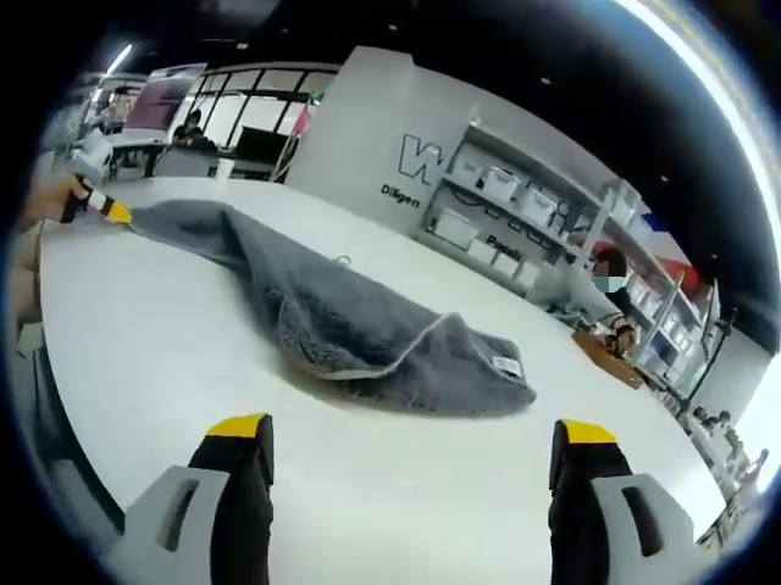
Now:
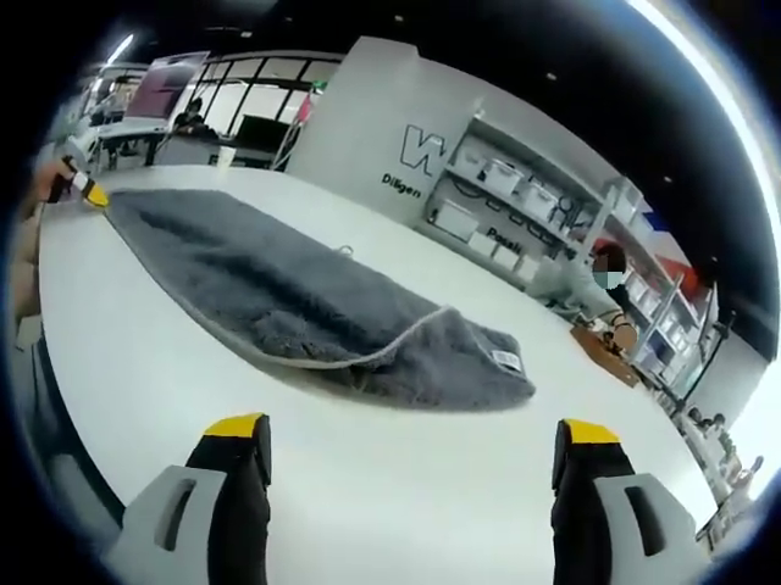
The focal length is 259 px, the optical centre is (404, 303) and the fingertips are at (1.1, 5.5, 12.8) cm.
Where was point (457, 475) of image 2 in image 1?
[456, 482]
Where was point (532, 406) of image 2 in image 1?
[533, 412]
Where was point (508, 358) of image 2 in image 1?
[508, 364]
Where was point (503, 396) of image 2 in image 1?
[502, 402]
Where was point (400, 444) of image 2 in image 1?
[401, 449]
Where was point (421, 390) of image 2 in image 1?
[417, 395]
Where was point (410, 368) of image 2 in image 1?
[409, 374]
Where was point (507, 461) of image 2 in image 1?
[506, 467]
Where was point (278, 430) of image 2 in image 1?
[280, 437]
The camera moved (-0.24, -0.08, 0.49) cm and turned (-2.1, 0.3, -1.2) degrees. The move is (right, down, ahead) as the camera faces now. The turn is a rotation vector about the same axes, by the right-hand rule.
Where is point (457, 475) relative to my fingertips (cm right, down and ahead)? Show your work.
Match in image 1: (456, 482)
Lens distortion: too large to triangulate
Depth ≈ 16.4 cm
Right of the camera ≈ 4.0 cm
Down from the camera ≈ 13.3 cm
Offset = (right, down, depth) − fingertips = (4.0, 13.3, 16.4) − (1.1, 5.5, 12.8) = (2.9, 7.8, 3.6) cm
Between the fingers? no
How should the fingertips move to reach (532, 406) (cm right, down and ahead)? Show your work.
Match in image 1: (533, 412)
Lens distortion: too large to triangulate
Depth ≈ 29.9 cm
Right of the camera ≈ 17.3 cm
Down from the camera ≈ 13.9 cm
Offset = (right, down, depth) − fingertips = (17.3, 13.9, 29.9) − (1.1, 5.5, 12.8) = (16.2, 8.4, 17.1) cm
Between the fingers? no
